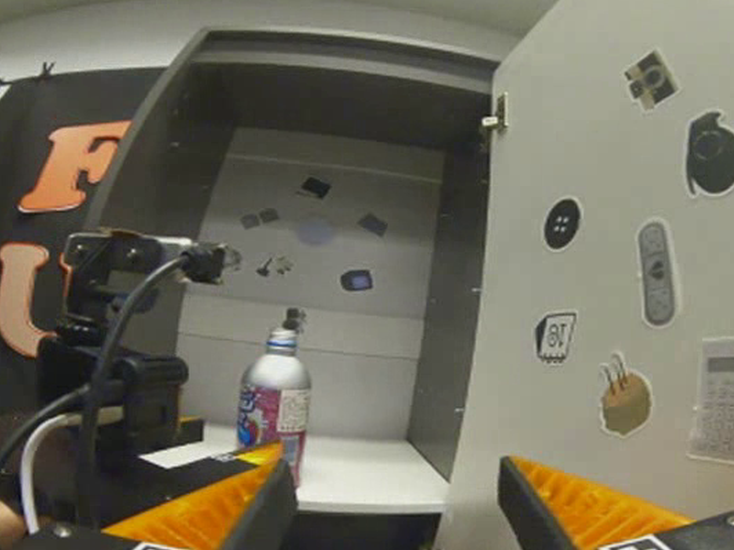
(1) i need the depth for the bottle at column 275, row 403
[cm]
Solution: 38.3cm.
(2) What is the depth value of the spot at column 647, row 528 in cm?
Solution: 6.7cm.
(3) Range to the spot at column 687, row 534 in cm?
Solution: 5.1cm.
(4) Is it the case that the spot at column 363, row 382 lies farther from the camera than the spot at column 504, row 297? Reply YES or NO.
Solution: YES.
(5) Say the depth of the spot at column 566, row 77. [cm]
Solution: 28.3cm.
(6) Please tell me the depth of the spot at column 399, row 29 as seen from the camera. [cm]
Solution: 131.0cm.
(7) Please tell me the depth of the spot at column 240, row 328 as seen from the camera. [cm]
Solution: 64.8cm.
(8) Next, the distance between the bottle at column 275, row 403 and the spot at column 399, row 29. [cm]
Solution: 154.7cm.
